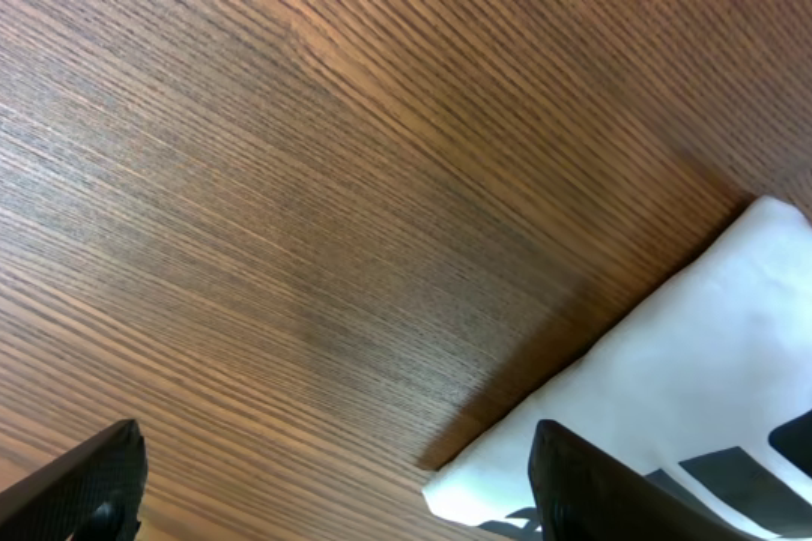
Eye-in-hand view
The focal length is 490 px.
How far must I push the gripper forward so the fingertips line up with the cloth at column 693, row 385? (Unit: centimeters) 7.7
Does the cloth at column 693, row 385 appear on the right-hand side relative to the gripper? Yes
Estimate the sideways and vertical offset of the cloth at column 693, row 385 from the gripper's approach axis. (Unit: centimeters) 13.5 to the right / 4.9 down
